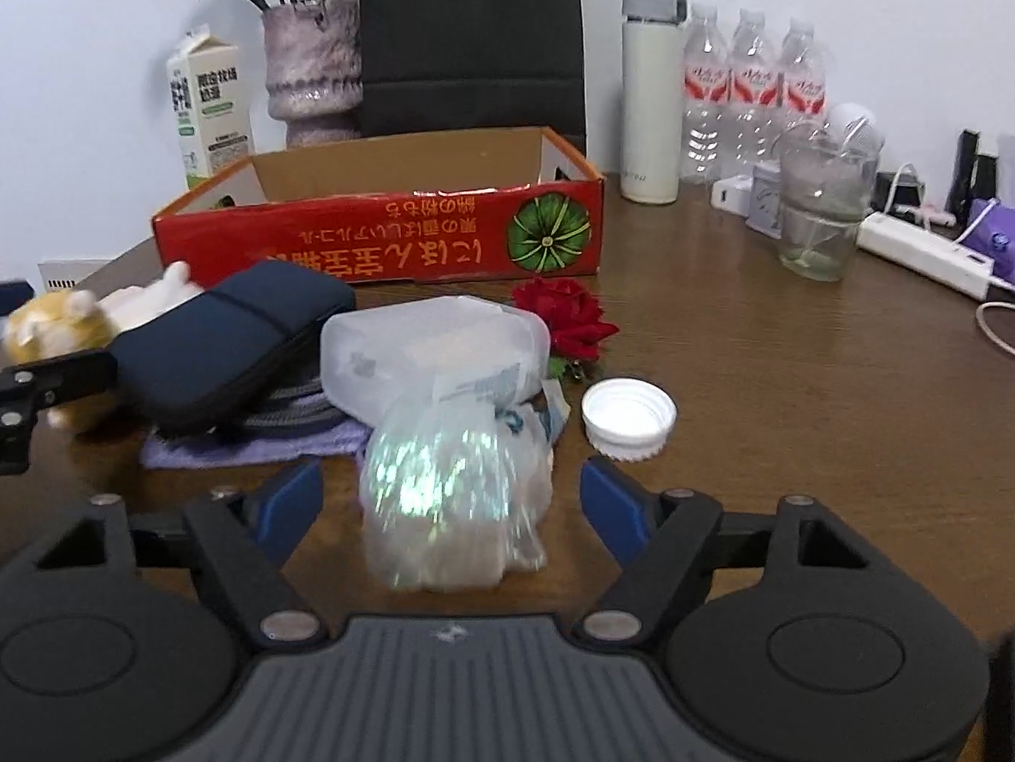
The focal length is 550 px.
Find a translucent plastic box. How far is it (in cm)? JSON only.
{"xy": [430, 357], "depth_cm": 21.6}
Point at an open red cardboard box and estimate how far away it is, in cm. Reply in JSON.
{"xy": [378, 238], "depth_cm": 36.9}
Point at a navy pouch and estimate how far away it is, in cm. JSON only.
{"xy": [231, 349], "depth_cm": 22.8}
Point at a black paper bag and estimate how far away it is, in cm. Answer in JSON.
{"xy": [470, 24], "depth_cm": 52.8}
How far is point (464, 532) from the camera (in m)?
0.151
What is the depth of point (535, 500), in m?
0.161
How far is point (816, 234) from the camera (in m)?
0.354
